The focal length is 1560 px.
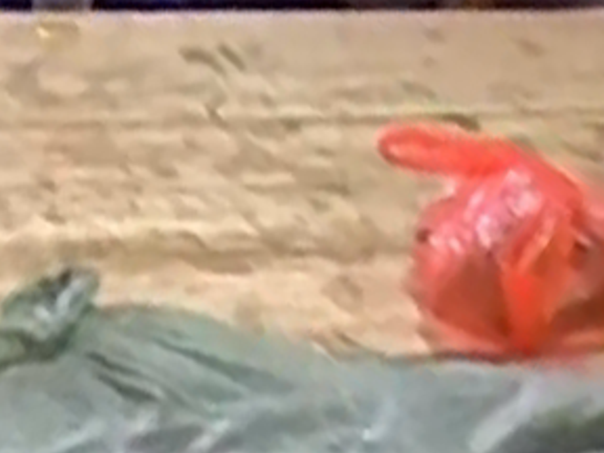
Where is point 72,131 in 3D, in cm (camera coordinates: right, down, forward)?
(-16.6, -6.9, 112.0)

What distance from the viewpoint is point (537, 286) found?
879 mm

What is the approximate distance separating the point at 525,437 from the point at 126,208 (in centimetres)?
48.7

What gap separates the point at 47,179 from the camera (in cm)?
105.0

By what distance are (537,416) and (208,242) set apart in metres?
0.435

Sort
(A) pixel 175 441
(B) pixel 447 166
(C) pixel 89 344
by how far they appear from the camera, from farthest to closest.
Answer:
(B) pixel 447 166, (C) pixel 89 344, (A) pixel 175 441

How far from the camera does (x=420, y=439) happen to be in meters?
0.606

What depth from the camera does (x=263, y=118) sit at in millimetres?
1198

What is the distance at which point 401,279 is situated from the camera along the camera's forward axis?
0.943 m

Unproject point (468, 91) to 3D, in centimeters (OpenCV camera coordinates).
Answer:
(13.6, -11.1, 128.8)

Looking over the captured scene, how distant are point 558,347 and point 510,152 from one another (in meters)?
0.116

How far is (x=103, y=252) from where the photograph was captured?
3.124 feet

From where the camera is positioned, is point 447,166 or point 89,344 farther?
point 447,166

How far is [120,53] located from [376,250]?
0.388 meters

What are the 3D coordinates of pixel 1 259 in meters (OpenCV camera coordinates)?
(-0.180, 0.019, 0.924)

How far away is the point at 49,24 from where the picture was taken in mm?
1303

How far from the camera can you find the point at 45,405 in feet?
2.430

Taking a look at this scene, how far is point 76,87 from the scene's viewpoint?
1.218m

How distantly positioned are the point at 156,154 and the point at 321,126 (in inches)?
5.86

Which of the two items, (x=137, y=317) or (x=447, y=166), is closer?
(x=137, y=317)

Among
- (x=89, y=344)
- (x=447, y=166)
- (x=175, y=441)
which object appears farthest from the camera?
(x=447, y=166)

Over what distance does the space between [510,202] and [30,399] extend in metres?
0.320
